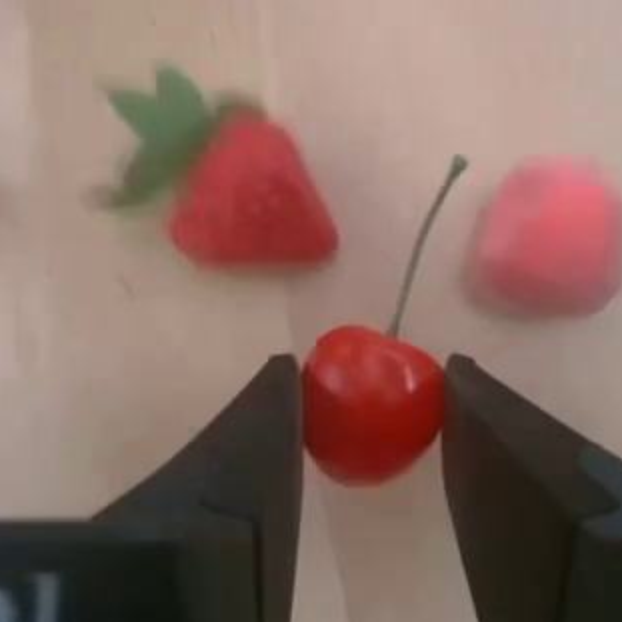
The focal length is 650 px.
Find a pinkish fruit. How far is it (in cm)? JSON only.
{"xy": [545, 233], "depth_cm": 11.9}
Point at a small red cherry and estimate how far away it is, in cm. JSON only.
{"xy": [373, 405], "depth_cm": 9.5}
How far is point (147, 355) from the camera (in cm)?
14.4
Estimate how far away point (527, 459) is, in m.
0.070
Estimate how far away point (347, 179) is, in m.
0.146
